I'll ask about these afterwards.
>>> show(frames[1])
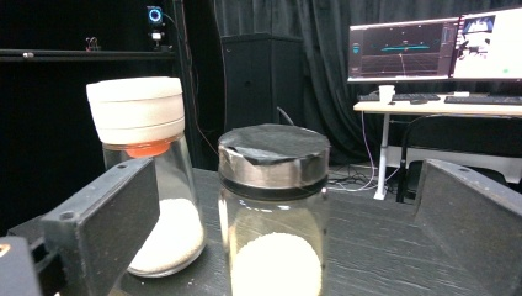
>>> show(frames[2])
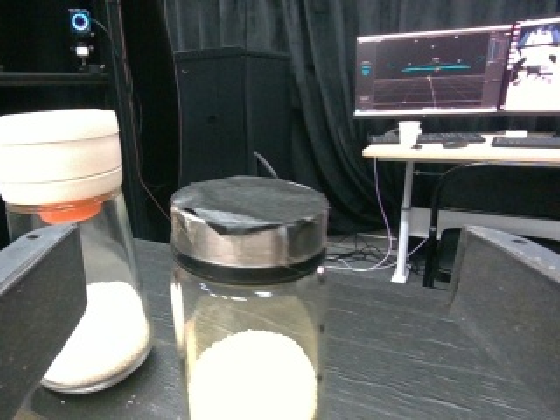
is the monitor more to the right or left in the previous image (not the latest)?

right

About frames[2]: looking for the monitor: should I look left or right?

right

